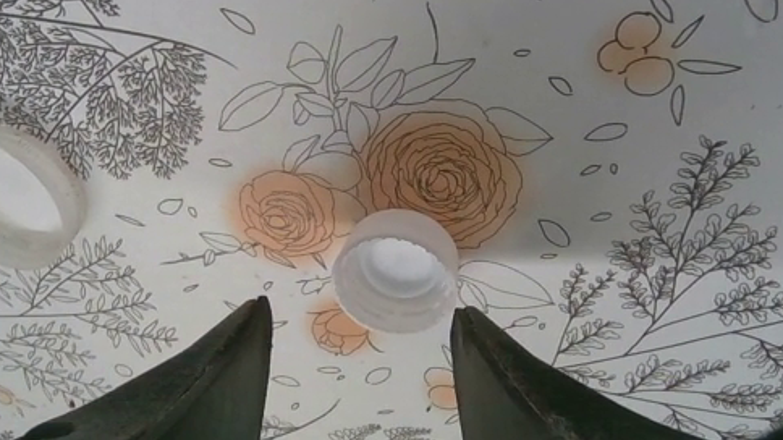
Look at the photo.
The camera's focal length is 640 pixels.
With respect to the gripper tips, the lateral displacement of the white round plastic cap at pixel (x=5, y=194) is 97 millimeters left.
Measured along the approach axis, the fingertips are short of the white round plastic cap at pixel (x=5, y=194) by 36 millimeters.
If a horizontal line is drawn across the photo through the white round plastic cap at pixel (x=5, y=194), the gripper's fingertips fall below it.
